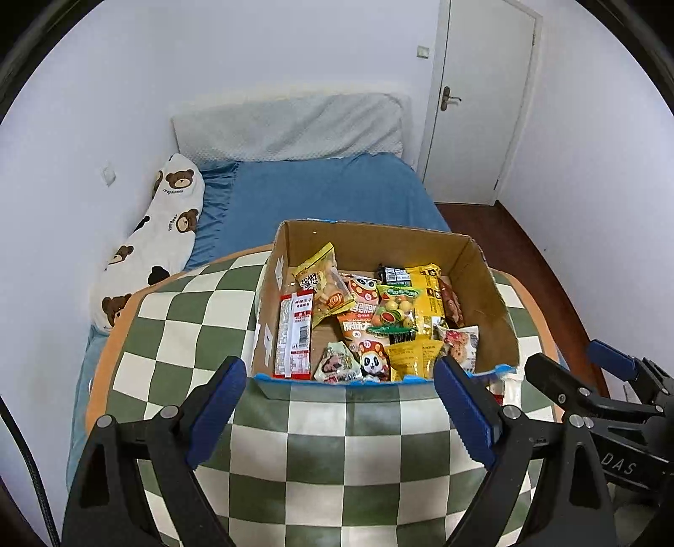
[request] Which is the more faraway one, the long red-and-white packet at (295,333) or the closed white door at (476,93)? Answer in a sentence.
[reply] The closed white door is farther.
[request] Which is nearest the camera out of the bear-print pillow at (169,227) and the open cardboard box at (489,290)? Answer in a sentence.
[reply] It's the open cardboard box.
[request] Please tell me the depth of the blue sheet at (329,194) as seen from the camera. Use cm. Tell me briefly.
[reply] Around 118.2 cm.
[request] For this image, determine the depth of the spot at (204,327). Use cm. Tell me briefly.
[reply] About 35.5 cm from the camera.
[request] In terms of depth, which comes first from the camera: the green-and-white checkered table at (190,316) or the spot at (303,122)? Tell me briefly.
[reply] The green-and-white checkered table at (190,316), I think.
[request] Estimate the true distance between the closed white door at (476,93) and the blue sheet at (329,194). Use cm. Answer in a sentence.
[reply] That's roughly 136.9 cm.
